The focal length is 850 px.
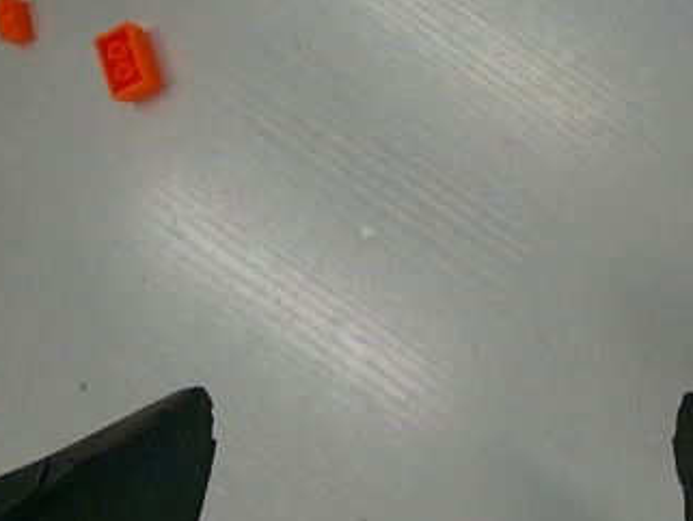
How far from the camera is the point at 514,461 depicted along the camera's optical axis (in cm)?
27.5

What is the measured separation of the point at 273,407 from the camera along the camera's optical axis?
1.021 ft

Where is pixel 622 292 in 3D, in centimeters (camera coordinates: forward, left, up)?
(26.2, -8.8, -1.0)

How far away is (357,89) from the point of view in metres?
0.299

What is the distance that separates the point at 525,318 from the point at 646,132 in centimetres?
7.1

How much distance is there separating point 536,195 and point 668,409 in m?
0.081

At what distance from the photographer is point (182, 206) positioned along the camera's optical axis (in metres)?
0.327

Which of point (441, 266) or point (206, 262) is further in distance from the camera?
point (206, 262)

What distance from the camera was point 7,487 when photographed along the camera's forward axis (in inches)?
4.13

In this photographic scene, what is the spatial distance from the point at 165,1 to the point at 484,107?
0.426ft

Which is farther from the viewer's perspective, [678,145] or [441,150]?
[441,150]

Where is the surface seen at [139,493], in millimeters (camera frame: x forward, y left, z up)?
(122, 29, -33)

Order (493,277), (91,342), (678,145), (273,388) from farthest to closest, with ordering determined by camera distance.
(91,342) → (273,388) → (493,277) → (678,145)

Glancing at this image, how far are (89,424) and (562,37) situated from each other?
228 mm

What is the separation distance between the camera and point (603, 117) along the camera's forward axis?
0.869 feet

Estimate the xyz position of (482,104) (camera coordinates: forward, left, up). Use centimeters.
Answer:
(28.1, -4.5, 5.1)

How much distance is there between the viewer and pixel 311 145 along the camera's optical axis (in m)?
0.306

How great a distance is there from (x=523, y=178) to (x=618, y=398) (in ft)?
0.256

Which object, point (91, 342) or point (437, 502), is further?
point (91, 342)

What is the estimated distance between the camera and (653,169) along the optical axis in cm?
25.8

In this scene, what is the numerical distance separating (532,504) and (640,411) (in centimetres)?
4.8

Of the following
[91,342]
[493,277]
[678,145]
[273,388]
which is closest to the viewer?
[678,145]

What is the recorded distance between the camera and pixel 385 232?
29.4 cm
